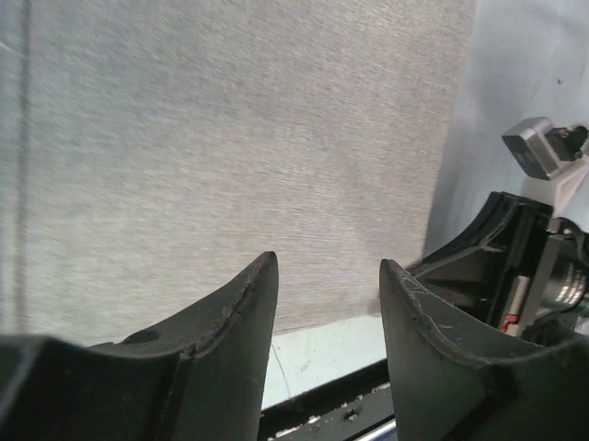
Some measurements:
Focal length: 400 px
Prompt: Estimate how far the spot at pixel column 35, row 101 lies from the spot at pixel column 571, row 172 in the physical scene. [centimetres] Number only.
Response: 30.6

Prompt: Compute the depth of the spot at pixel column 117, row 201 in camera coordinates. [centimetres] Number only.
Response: 19.4

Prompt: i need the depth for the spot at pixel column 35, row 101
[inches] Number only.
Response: 6.6

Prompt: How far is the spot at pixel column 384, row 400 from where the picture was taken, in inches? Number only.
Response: 13.8

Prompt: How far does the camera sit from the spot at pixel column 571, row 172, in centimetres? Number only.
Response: 25.3

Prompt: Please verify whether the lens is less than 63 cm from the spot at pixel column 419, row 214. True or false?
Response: true

